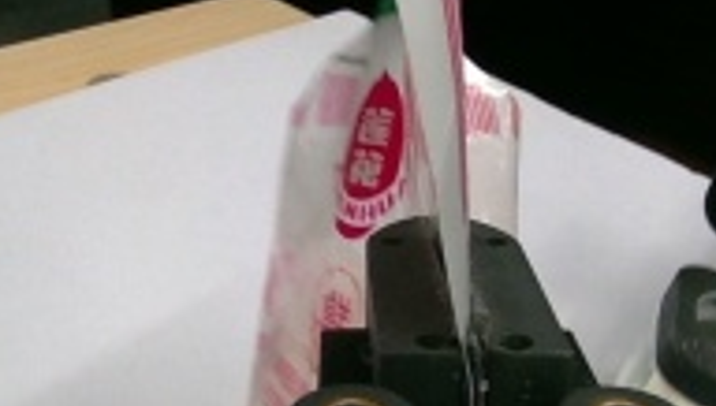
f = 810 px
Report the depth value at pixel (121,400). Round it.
0.30 m.
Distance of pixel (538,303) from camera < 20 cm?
Yep.
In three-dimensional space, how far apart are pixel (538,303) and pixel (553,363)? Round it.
0.01 m.
